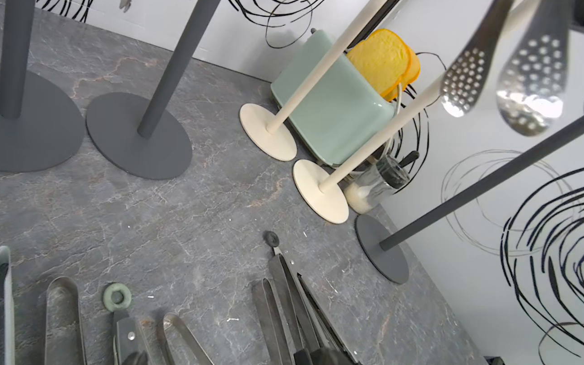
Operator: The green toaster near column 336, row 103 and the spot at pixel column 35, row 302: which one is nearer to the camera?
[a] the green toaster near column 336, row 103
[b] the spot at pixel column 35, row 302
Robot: b
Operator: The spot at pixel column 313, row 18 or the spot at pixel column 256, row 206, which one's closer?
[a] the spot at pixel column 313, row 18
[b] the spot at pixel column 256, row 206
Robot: b
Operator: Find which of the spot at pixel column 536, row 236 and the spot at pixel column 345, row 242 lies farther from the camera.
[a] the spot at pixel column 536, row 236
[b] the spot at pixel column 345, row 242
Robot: a
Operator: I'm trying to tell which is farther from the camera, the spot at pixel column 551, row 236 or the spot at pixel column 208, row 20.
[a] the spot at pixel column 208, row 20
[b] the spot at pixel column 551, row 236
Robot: b
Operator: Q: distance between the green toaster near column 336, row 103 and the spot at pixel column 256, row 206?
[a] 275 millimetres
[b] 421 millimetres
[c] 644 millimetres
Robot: a
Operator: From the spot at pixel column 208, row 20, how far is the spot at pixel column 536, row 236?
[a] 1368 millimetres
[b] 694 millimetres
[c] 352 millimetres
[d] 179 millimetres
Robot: b
